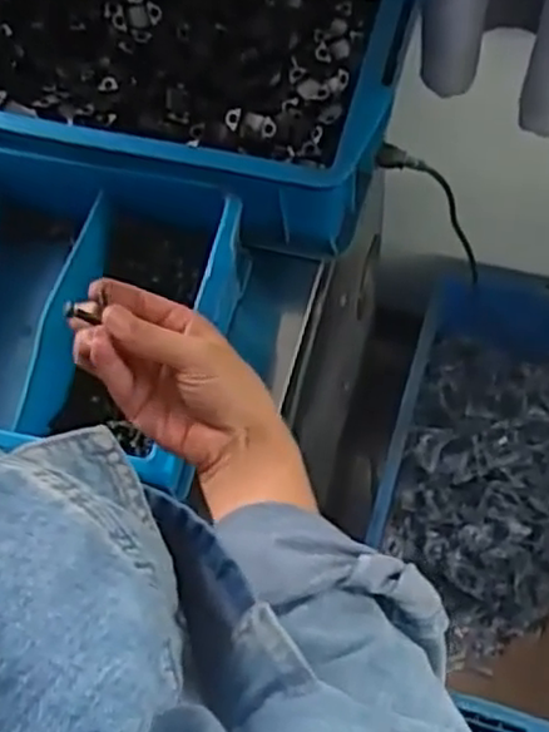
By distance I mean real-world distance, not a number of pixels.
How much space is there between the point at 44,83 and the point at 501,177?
0.626 metres

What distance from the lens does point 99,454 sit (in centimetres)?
35.4

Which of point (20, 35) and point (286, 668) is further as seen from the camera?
point (20, 35)

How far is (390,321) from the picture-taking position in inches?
61.12

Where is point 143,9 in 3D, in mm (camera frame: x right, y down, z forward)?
(-108, -295, 700)

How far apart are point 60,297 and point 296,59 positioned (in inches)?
10.95

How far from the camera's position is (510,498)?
1.460 m

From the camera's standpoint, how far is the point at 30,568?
246 mm

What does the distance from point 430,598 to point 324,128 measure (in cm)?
38.1

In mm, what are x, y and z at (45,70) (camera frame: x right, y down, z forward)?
(-187, -243, 700)

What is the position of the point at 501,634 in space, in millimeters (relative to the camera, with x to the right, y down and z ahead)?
(399, 470, 1434)

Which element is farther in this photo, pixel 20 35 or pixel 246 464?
pixel 20 35

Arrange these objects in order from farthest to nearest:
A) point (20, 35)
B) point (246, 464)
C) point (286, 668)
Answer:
1. point (20, 35)
2. point (246, 464)
3. point (286, 668)

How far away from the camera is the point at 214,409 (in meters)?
0.478

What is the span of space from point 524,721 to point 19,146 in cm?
90.9

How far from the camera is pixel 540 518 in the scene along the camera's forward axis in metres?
1.444

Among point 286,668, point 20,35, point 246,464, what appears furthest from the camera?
point 20,35

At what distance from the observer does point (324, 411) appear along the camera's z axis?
1.183 m

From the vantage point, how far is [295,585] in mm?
414

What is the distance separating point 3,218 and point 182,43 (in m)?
0.212

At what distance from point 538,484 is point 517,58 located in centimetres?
80.8

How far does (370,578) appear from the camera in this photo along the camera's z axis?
42.5 centimetres
